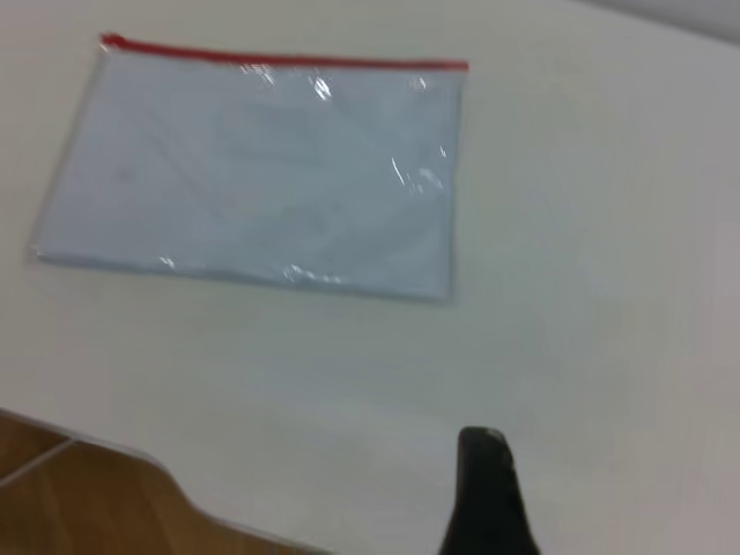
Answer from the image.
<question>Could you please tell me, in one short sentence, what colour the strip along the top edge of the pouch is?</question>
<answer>The strip along the top edge is red.</answer>
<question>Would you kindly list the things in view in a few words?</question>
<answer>Zip pouch, white tabletop, brown floor, black gripper finger</answer>
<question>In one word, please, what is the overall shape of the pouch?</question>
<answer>Rectangular</answer>
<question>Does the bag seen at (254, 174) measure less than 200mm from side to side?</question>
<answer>Nope</answer>
